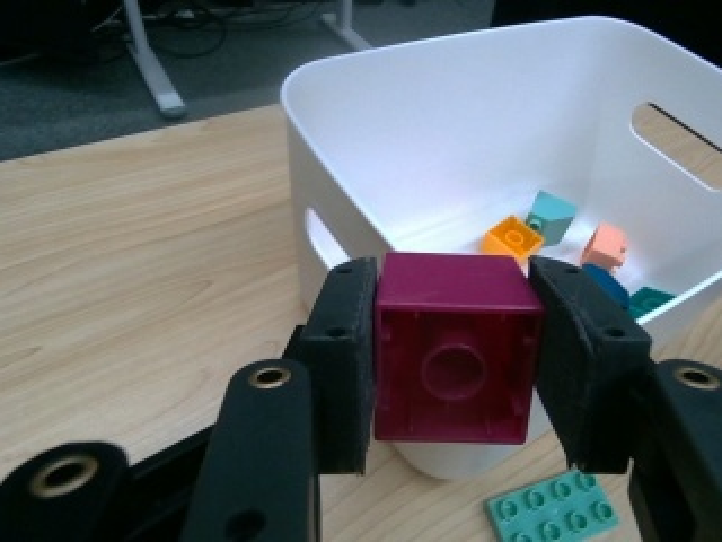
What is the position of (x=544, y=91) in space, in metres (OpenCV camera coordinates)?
(0.129, -0.126, 0.333)

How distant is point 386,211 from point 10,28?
60.70 inches

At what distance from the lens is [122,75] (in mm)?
1644

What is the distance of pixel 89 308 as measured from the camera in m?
0.309

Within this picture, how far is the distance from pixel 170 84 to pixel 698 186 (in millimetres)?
1574

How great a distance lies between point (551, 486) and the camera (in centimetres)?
24.8

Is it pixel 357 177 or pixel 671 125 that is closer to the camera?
pixel 357 177

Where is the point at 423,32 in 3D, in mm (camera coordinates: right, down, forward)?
(272, -1037, 2112)

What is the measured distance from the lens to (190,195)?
37.9 cm

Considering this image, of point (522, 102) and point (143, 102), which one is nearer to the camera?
point (522, 102)

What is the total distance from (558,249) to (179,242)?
0.279 meters

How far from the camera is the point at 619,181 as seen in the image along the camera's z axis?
35.3cm

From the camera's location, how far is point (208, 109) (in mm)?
1567

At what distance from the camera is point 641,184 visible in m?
0.338

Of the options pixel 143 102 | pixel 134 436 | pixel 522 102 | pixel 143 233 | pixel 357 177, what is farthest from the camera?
pixel 143 102

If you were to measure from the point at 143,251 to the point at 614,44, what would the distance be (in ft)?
1.141

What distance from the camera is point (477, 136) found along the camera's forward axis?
12.99 inches

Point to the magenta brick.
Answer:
[452,353]
